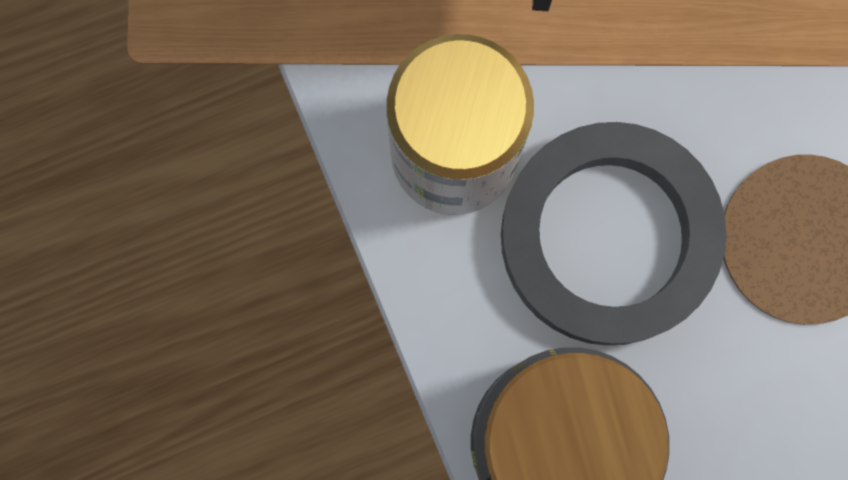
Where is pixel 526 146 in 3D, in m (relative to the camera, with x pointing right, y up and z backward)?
(0.054, 0.049, -0.779)

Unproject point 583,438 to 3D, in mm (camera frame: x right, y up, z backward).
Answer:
(71, -89, -665)

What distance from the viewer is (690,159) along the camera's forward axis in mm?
754

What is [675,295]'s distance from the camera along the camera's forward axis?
746 millimetres

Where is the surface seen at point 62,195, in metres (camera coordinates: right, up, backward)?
(-0.398, 0.049, -1.635)

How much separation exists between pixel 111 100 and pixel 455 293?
0.968 metres

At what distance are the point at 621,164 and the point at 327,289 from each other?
882 mm

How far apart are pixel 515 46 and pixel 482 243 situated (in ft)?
0.347

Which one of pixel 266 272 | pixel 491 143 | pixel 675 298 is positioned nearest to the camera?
pixel 491 143

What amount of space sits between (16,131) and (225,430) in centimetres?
40.5

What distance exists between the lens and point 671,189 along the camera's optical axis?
76.0cm

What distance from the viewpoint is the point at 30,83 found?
1.650 m

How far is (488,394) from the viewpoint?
27.44 inches

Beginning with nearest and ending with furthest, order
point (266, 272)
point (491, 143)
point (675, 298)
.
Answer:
point (491, 143) → point (675, 298) → point (266, 272)

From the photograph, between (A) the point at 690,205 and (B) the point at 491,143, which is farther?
(A) the point at 690,205

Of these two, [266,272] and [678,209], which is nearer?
[678,209]

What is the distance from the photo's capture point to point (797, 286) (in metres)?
0.767

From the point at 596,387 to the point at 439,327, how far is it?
0.406 feet

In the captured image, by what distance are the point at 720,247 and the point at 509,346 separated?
0.389 ft

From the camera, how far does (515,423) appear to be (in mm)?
665

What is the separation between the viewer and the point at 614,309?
74.5 cm

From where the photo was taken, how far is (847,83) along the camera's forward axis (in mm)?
784
